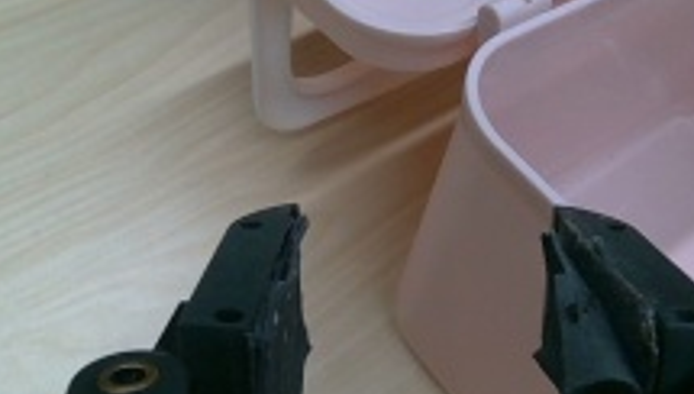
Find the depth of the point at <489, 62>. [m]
0.175
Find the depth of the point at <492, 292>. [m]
0.193
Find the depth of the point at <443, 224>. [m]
0.199
